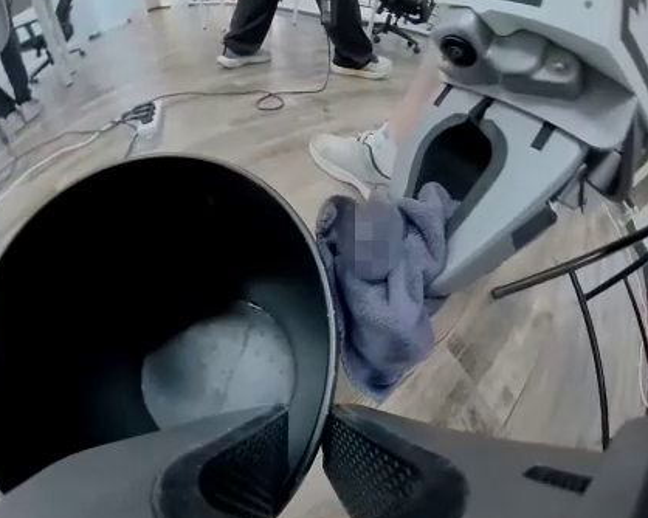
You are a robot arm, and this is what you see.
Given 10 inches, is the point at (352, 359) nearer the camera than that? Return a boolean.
True
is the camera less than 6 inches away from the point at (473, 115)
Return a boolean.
True
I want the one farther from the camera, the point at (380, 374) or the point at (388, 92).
The point at (388, 92)
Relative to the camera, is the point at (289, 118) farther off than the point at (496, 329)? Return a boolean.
True
